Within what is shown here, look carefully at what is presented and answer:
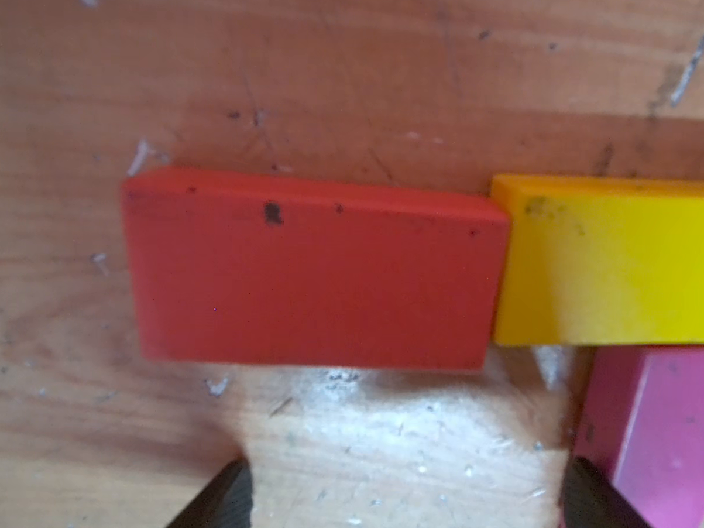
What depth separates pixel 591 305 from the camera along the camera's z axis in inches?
2.65

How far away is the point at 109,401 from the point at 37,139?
0.05 m

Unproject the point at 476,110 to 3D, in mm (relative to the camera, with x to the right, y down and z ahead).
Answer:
(23, -26, 69)

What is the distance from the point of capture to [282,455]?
9.8 cm

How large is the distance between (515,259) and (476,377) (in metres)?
0.03

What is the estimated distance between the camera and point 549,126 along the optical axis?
69mm

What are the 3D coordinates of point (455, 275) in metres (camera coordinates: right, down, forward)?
(0.018, 0.002, 0.065)

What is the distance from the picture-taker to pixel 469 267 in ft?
0.21

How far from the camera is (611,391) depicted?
78 mm

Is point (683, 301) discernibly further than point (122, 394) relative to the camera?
No

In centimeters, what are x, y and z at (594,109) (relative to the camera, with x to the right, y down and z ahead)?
(4.6, -2.7, 6.8)

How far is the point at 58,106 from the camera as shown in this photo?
0.07 m

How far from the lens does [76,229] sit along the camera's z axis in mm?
80

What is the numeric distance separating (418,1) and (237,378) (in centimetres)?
7.8

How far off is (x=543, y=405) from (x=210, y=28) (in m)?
0.10

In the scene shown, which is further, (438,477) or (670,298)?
(438,477)

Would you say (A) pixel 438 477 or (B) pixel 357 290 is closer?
(B) pixel 357 290

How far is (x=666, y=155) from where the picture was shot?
0.07m

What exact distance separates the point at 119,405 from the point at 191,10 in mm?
76

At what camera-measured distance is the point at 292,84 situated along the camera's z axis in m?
0.07

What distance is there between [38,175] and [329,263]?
54 millimetres
